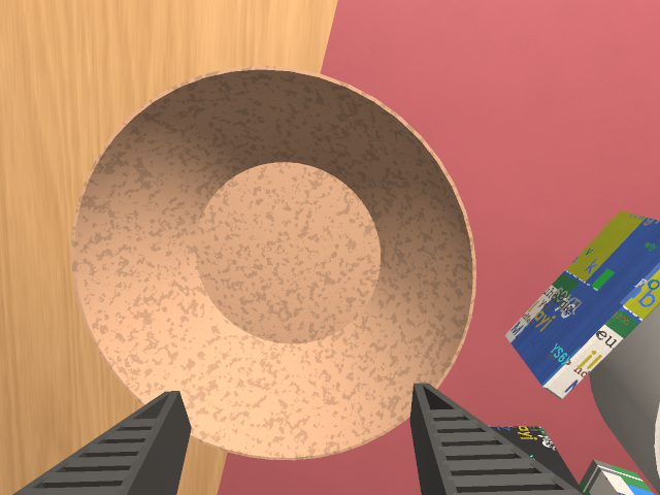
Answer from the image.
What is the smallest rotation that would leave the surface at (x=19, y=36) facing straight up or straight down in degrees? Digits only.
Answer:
0
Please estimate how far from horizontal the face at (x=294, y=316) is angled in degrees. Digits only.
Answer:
0
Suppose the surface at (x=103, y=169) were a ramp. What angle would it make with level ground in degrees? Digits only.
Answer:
65
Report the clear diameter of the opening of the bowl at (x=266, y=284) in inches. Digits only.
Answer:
5.1
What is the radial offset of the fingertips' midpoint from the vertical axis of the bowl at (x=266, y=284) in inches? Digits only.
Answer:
1.0
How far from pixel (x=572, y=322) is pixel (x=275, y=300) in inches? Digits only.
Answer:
4.3
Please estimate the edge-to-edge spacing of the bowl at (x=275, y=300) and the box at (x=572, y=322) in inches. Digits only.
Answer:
1.1
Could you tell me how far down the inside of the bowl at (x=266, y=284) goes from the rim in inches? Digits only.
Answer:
1.4
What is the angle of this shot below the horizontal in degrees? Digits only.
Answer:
76
